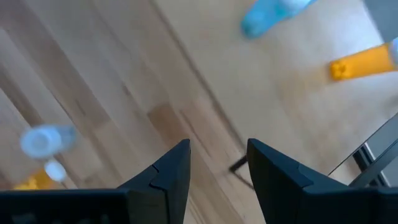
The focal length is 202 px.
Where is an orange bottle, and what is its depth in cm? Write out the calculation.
Position in the image: (364, 62)
Edges: (362, 52), (370, 74)
Span in pixels = √((370 - 362)² + (74 - 52)²) = 23 px
Actual span ≈ 2.0 cm
Distance = focal length · actual span / span in pixels = 202 · 2.0 / 23 = 17.6 cm
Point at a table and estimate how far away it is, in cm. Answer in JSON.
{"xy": [112, 81], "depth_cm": 29.0}
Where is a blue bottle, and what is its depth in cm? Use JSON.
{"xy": [266, 15], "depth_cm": 15.4}
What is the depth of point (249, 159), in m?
0.101
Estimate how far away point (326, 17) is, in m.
0.203
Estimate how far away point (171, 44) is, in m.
0.312
